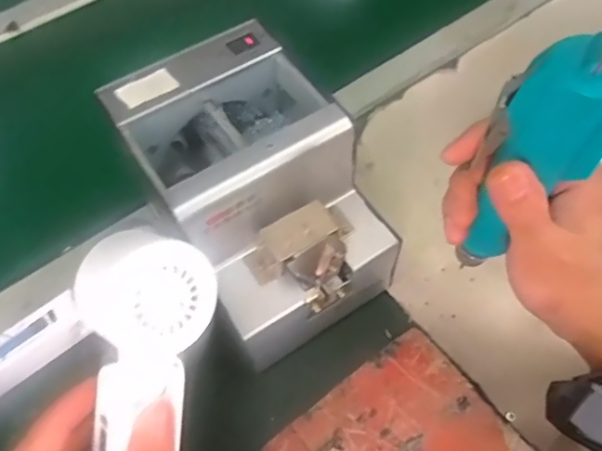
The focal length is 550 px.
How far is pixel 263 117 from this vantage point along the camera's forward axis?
0.409 metres

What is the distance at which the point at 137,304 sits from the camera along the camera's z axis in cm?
25.7

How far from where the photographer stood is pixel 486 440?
1.106 ft

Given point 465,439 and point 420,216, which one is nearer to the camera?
point 465,439

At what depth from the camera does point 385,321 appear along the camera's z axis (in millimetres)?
413

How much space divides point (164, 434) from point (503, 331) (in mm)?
260

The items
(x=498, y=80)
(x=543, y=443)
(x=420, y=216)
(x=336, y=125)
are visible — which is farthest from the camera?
(x=498, y=80)

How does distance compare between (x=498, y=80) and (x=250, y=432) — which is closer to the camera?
(x=250, y=432)

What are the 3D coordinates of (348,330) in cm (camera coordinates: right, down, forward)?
(3.5, 7.7, 41.0)

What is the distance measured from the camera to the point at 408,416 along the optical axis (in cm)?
34.6

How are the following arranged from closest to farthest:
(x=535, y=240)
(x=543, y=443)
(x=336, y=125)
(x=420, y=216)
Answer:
(x=535, y=240)
(x=336, y=125)
(x=543, y=443)
(x=420, y=216)

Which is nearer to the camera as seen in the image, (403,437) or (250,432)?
(403,437)

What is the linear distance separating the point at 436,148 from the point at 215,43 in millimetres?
221

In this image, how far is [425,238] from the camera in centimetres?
44.6

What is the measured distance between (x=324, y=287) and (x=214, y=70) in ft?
0.527

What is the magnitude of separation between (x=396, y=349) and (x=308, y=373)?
0.070 meters

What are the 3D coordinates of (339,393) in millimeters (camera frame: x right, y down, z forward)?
(25, 106, 355)

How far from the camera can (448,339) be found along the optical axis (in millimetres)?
413

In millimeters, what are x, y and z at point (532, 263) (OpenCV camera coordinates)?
(117, 19, 278)

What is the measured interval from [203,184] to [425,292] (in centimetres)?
20.3

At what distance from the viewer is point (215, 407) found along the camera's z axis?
0.380 meters

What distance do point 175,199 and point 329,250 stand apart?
0.102 metres

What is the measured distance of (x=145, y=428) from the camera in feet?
0.894
